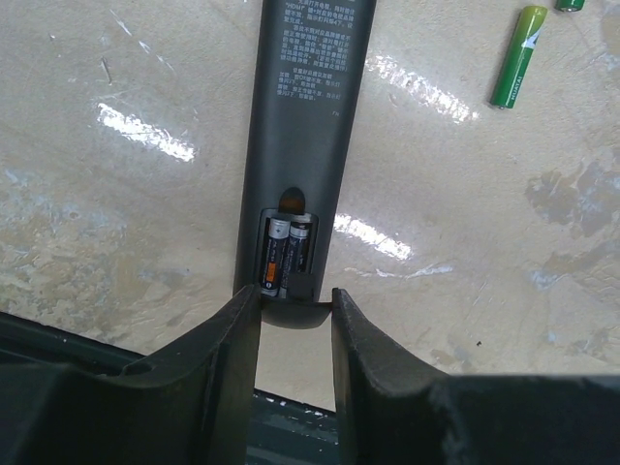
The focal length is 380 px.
Question: depth from camera for pixel (459, 251)
Measure in cm.
Answer: 21.6

Question: Checking: how far is pixel (165, 303) from my camera right now? Measure in cm.
Answer: 21.0

Question: What's the distance to pixel (199, 380) from the camera position? Measure in cm.
Answer: 6.9

